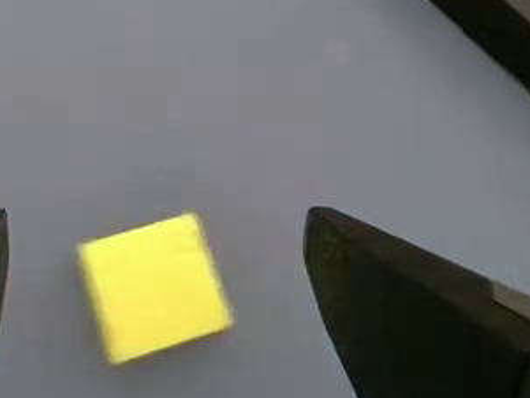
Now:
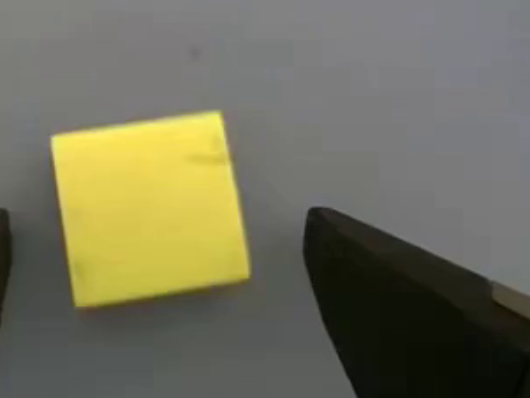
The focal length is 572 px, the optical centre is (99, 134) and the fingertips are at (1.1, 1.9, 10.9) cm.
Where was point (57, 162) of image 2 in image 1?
[85, 261]
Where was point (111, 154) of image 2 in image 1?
[121, 250]
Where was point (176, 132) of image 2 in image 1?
[165, 230]
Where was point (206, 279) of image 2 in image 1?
[199, 330]
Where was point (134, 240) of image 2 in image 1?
[145, 309]
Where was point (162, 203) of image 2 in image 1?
[161, 281]
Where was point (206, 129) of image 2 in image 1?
[185, 227]
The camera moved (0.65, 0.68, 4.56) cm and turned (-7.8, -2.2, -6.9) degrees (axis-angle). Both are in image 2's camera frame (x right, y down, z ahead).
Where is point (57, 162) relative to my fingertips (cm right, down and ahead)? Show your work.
In image 1: (85, 261)
Lens distortion: small
Corrected for the turn = (85, 261) rotated by (7.8, 2.2, 6.9) degrees = (97, 180)
Shift in x = 97 − 57 = 40 px
Pixels from centre = 97 − 99 = -2 px
Depth = (focal length × move right − pixels from centre × move ahead) / shift = (572 × 0.65 − (-2) × 4.56) / 40 = (371.8 − (-9.12)) / 40 = 380.92 / 40 = 9.5 cm
Right of the camera = (x − centre x) × depth / focal length = (57 − 99) × 9.5 / 572 = -0.7 cm
Down from the camera = (y − centre y) × depth / focal length = (162 − 134) × 9.5 / 572 = 0.5 cm
Offset = (right, down, depth) − fingertips = (-0.7, 0.5, 9.5) − (1.1, 1.9, 10.9) = (-1.8, -1.4, -1.4) cm
Between the fingers? maybe
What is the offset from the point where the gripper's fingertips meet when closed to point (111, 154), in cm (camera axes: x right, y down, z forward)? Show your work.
In image 1: (121, 250)
Lens distortion: small
Corrected for the turn = (121, 250) rotated by (7.8, 2.2, 6.9) degrees = (133, 174)
Shift in x = 133 − 111 = 22 px
Pixels from centre = 133 − 99 = 34 px
Depth = (focal length × move right − pixels from centre × move ahead) / shift = (572 × 0.65 − 34 × 4.56) / 22 = (371.8 − 155.04) / 22 = 216.76 / 22 = 9.9 cm
Right of the camera = (x − centre x) × depth / focal length = (111 − 99) × 9.9 / 572 = 0.2 cm
Down from the camera = (y − centre y) × depth / focal length = (154 − 134) × 9.9 / 572 = 0.3 cm
Offset = (right, down, depth) − fingertips = (0.2, 0.3, 9.9) − (1.1, 1.9, 10.9) = (-0.9, -1.6, -1.0) cm
Between the fingers? maybe
